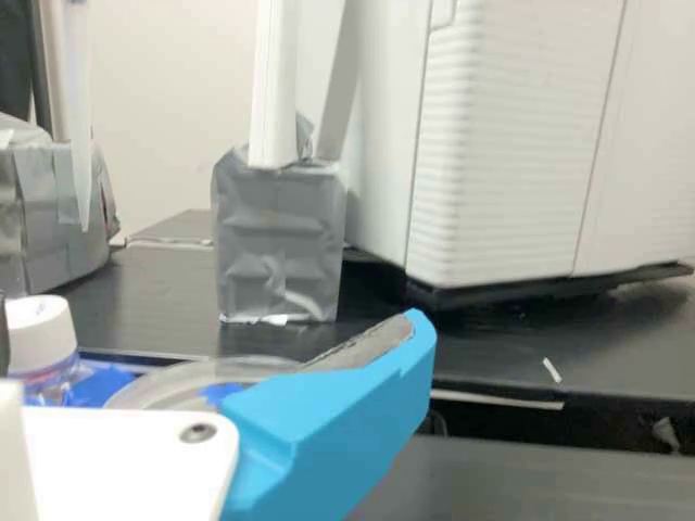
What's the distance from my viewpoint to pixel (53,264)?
approx. 39.0 cm
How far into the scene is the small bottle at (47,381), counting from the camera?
approx. 23.8 cm
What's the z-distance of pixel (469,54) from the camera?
approx. 28.3 cm
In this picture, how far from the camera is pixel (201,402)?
approx. 20.3 cm
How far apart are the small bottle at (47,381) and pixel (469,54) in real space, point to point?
approx. 29.0 cm
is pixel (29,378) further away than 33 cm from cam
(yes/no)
no
